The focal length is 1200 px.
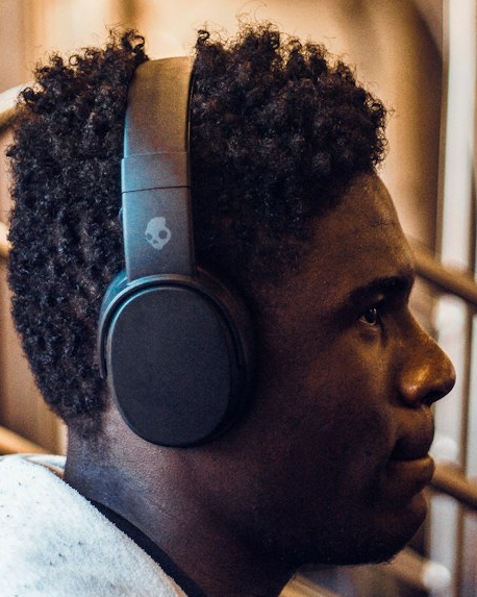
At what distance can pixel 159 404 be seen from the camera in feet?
2.74

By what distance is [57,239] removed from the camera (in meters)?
0.90

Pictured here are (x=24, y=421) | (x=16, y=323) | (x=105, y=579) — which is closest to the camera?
(x=105, y=579)

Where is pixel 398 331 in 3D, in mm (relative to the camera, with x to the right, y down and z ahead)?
(125, 25, 955)

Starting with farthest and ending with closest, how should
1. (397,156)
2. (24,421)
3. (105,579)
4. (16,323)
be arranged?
1. (397,156)
2. (24,421)
3. (16,323)
4. (105,579)

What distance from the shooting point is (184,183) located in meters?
0.81

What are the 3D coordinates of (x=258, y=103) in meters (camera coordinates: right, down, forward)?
(0.02, -0.14, 0.88)

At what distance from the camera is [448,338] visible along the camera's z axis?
321 centimetres

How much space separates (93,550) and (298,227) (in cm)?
27

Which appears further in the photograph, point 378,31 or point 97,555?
point 378,31

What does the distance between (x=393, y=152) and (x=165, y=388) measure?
587 centimetres

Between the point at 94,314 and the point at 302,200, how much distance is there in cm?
18

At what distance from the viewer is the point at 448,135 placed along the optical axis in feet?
9.59

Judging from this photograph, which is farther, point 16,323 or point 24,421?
point 24,421

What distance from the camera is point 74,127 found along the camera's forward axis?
904 mm

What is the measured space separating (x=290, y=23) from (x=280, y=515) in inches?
254

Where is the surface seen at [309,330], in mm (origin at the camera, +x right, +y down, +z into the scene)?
(52, 23, 892)

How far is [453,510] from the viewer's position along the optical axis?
292 cm

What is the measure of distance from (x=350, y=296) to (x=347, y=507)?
158mm

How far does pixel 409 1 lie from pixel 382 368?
20.8 ft

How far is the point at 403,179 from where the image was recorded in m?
6.77

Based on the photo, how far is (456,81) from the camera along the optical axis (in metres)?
2.70

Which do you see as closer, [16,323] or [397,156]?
[16,323]
